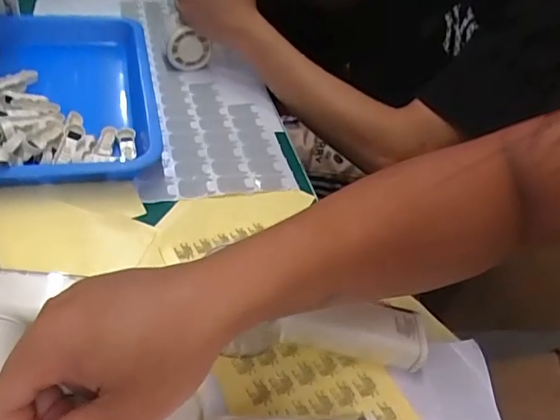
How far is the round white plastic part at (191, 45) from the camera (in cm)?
61.1
